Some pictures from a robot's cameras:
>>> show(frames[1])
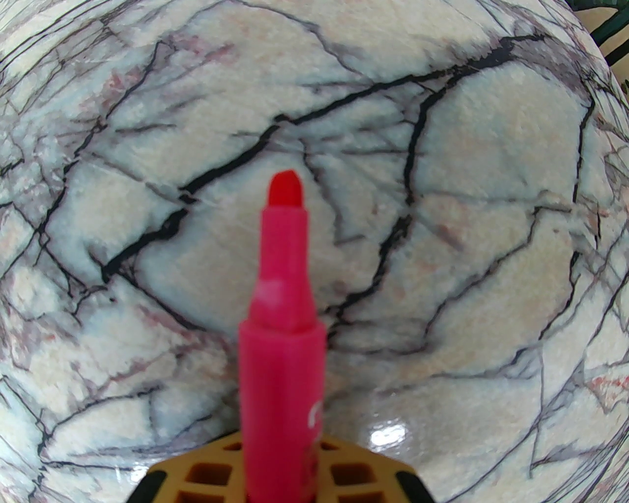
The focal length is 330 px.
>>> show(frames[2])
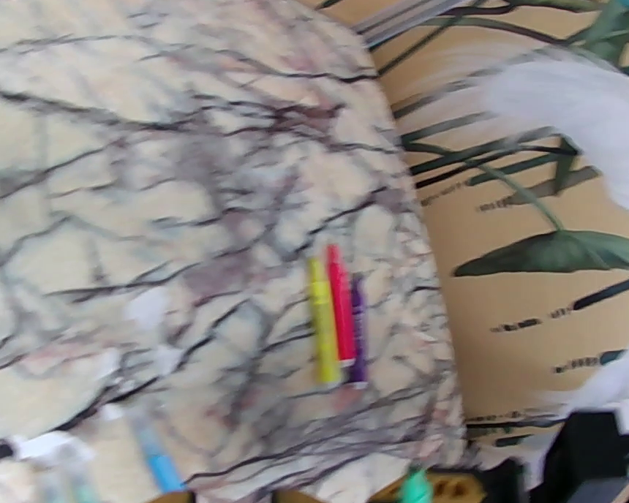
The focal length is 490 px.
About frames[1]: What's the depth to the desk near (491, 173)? 98 mm
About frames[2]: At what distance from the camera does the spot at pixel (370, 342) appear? 525 mm
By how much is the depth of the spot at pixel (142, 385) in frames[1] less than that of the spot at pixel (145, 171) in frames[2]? 238 mm
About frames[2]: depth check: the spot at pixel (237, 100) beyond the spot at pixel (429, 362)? No
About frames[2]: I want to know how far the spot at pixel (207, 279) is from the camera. 357 mm
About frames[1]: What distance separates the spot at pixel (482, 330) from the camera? 94 mm
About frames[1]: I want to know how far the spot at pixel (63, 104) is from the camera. 103 mm
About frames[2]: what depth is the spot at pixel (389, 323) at 568 mm
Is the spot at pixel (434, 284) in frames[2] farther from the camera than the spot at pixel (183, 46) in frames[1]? Yes
